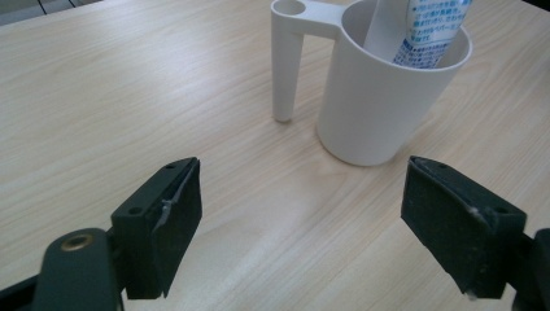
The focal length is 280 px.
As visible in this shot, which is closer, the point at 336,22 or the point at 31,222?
the point at 336,22

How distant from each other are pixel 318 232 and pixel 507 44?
1.139 feet

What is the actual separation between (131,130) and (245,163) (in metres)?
0.10

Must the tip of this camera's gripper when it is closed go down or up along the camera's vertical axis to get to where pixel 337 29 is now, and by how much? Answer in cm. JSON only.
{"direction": "up", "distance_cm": 7.9}

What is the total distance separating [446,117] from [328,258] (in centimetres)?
18.0

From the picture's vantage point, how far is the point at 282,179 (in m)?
0.21

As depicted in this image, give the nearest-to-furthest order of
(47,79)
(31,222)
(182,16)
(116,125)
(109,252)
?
(109,252) → (31,222) → (116,125) → (47,79) → (182,16)

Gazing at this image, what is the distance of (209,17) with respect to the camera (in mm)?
340

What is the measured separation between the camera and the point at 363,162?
0.22 metres

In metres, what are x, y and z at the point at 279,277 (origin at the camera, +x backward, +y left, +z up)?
(-0.174, -0.003, -0.076)

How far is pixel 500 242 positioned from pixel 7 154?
0.29 meters

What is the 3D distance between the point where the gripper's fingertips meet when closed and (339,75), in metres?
0.09

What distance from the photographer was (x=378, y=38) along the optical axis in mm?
158

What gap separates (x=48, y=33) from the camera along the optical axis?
302 millimetres

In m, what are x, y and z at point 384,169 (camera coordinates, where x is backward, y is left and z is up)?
(-0.224, -0.087, -0.011)

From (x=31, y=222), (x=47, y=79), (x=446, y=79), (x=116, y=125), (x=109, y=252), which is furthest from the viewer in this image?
(x=47, y=79)

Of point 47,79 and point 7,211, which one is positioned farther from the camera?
point 47,79

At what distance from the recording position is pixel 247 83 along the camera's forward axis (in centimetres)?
27.3

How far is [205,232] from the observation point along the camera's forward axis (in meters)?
0.19

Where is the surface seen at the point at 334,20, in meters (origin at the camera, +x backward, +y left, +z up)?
(-0.161, -0.034, 0.078)

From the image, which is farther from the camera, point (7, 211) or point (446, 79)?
point (7, 211)

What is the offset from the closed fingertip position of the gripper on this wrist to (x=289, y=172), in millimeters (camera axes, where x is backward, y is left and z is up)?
(-103, -2, -6)

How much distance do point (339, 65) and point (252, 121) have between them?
0.325 ft

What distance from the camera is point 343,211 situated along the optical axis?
201 millimetres

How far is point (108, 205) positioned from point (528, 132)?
357mm

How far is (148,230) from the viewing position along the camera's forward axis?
6.4cm

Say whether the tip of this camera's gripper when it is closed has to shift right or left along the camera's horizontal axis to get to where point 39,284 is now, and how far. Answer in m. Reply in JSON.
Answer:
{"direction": "left", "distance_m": 0.054}
